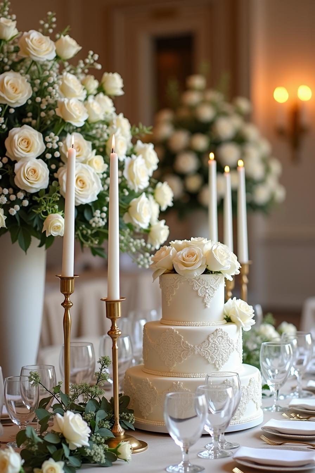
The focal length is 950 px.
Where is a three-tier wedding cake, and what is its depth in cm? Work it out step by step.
Pixel: (192, 335)
Edge pixels: (162, 429), (202, 239)
Apparent span = √((202 − 162)² + (429 − 239)²) = 194 px
True span ≈ 43.1 cm
Depth = focal length × true span / apparent span = 950 × 43.1 / 194 = 211.1 cm
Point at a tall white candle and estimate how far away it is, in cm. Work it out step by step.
Pixel: (113, 229)
Edge pixels: (113, 134), (113, 299)
Apparent span = 299 − 134 = 165 px
True span ≈ 33.3 cm
Depth = focal length × true span / apparent span = 950 × 33.3 / 165 = 191.7 cm
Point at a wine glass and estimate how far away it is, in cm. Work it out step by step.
Pixel: (236, 398)
Edge pixels: (225, 371), (226, 449)
Apparent span = √((226 − 225)² + (449 − 371)²) = 78 px
True span ≈ 15.5 cm
Depth = focal length × true span / apparent span = 950 × 15.5 / 78 = 188.8 cm
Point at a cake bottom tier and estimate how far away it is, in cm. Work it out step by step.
Pixel: (160, 386)
Edge pixels: (124, 392), (261, 394)
Apparent span = √((261 − 124)² + (394 − 392)²) = 137 px
True span ≈ 30.1 cm
Depth = focal length × true span / apparent span = 950 × 30.1 / 137 = 208.7 cm
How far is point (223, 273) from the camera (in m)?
2.134
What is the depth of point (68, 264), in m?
1.994
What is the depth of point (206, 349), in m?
2.088
